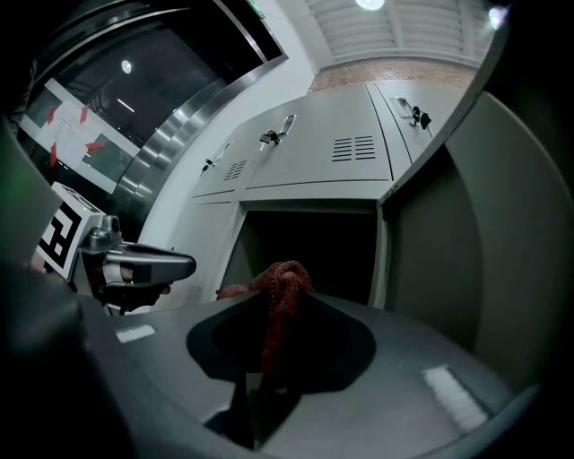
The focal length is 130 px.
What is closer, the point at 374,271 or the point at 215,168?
the point at 374,271

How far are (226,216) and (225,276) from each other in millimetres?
120

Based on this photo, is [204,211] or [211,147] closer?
[204,211]

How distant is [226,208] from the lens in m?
0.279

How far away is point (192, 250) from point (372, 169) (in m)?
0.389

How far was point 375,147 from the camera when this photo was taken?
0.563 feet

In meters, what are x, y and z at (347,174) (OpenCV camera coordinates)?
(0.087, -0.074, 0.177)

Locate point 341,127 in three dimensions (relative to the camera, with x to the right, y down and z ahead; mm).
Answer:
(108, -194, 222)

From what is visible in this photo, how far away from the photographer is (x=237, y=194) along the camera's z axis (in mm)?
282

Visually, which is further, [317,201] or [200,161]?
[200,161]

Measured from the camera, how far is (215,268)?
0.229 m

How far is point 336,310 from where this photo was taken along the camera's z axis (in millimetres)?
62

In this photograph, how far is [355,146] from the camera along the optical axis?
0.189 m

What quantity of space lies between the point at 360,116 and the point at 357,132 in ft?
0.195

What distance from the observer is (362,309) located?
0.198ft

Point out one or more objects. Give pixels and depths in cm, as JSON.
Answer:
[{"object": "red-brown knitted cloth", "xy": [280, 297], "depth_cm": 9.3}]

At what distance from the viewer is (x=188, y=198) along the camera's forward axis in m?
0.435

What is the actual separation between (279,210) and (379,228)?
0.517 ft
